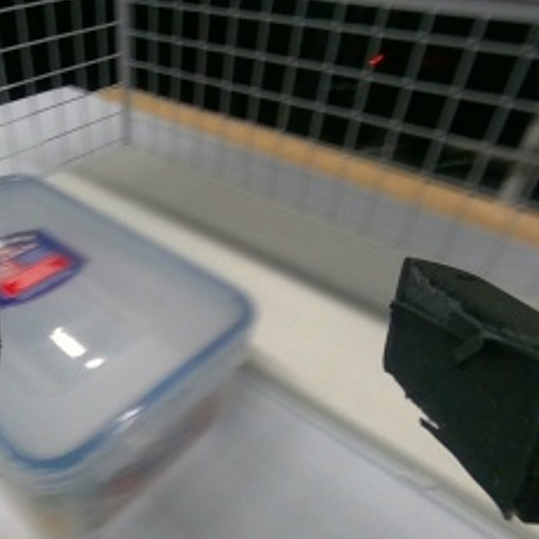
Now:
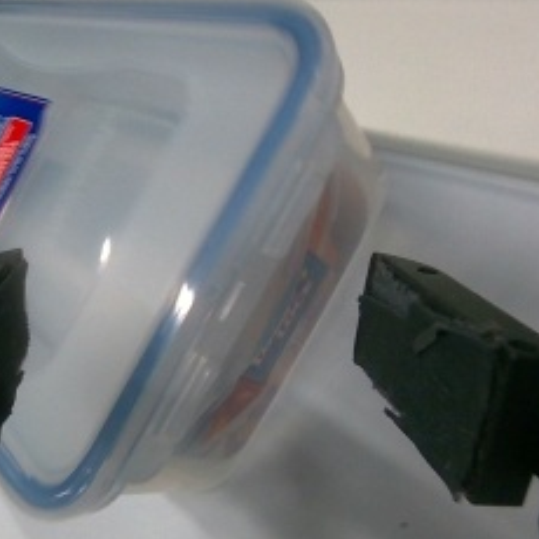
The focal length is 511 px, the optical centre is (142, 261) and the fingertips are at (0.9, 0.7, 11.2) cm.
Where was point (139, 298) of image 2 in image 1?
[111, 396]
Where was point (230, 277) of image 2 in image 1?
[159, 410]
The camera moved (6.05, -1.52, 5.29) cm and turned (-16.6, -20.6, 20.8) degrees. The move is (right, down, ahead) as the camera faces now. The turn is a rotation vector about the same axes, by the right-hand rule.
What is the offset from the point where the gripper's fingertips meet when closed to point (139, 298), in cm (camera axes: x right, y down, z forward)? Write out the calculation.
Same point in image 1: (111, 396)
Lens distortion: small
Without the rotation = (111, 396) rotated by (16.6, 20.6, -20.8) degrees = (320, 218)
Parallax in x = 320 − 139 = 181 px
Pixels from centre = 320 − 142 = 178 px
Depth = (focal length × move right − pixels from centre × move ahead) / parallax = (511 × 6.05 − 178 × 5.29) / 181 = (3091.55 − 941.62) / 181 = 2149.93 / 181 = 11.9 cm
Right of the camera = (x − centre x) × depth / focal length = (139 − 142) × 11.9 / 511 = -0.1 cm
Down from the camera = (y − centre y) × depth / focal length = (298 − 261) × 11.9 / 511 = 0.9 cm
Offset = (right, down, depth) − fingertips = (-0.1, 0.9, 11.9) − (0.9, 0.7, 11.2) = (-1.0, 0.2, 0.7) cm
Between the fingers? maybe
